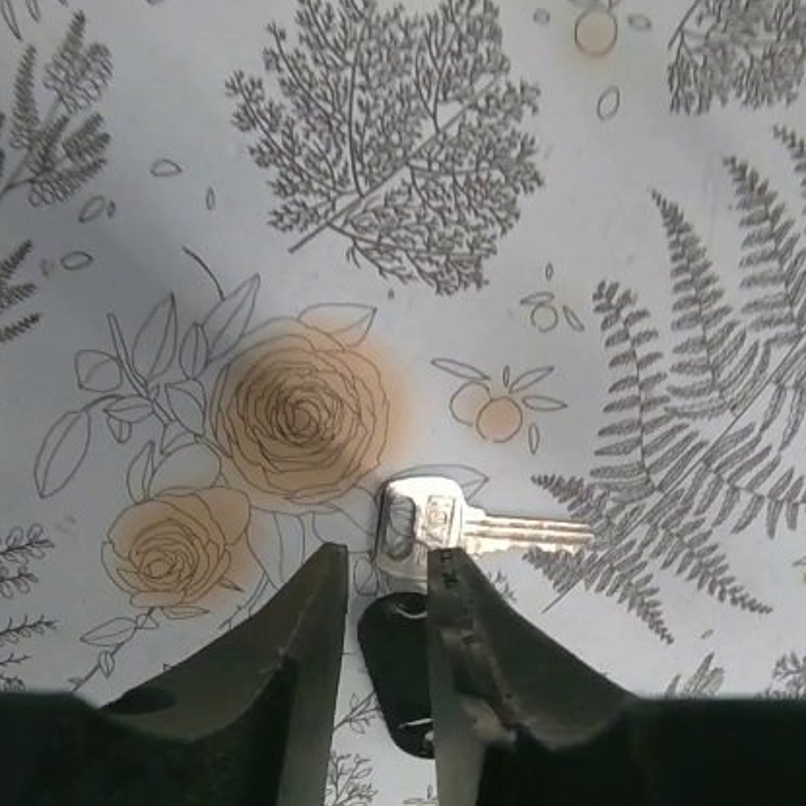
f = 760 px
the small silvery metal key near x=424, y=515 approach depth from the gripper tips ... 2.1 centimetres
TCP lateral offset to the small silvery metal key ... 0.9 centimetres right
